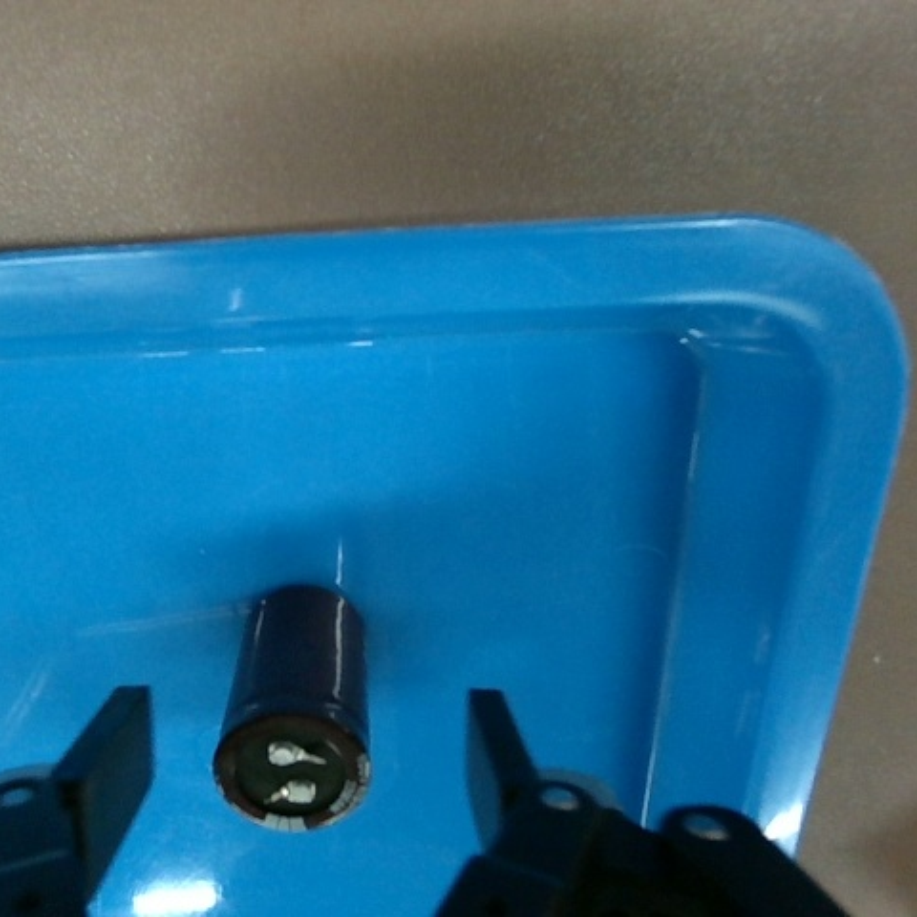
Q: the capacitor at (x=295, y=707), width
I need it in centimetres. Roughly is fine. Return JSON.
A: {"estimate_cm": 3}
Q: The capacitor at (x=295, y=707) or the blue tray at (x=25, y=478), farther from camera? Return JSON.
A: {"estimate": "blue tray"}
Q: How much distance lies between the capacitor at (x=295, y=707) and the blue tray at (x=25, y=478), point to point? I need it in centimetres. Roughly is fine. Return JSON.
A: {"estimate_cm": 8}
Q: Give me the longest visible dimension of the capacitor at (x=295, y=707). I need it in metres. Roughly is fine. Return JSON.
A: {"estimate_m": 0.05}
